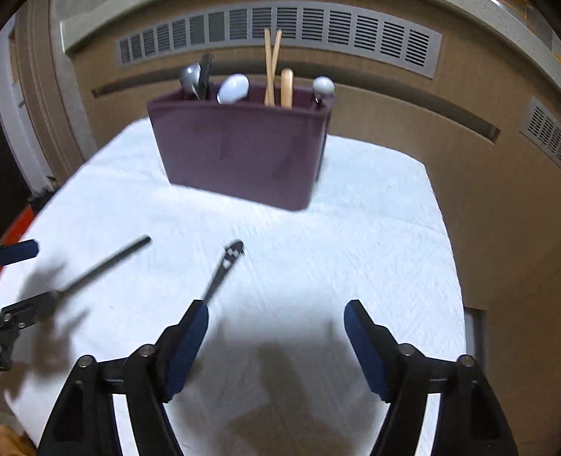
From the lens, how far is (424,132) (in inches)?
11.53

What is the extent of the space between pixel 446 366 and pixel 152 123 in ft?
0.952

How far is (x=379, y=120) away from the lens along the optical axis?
0.308 metres

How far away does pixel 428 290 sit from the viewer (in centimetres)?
17.2

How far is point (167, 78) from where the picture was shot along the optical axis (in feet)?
1.121

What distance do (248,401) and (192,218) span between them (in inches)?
6.84

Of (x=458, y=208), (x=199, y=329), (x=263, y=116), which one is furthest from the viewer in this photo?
(x=458, y=208)

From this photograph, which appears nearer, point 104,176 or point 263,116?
point 263,116

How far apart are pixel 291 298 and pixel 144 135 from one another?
1.300 ft

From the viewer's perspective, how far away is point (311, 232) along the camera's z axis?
21.3 centimetres

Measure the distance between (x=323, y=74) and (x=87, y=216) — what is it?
15.12 inches

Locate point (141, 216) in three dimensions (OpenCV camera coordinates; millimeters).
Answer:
(-152, -14, 221)

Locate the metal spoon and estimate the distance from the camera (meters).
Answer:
(223,266), 0.185 meters

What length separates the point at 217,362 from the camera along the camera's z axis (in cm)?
13.3

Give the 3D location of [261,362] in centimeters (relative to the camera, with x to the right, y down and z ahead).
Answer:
(-1.3, 8.9, 13.6)

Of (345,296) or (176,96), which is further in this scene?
(176,96)

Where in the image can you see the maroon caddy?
(240, 147)

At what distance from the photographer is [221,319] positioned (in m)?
0.155

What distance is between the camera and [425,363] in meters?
0.059
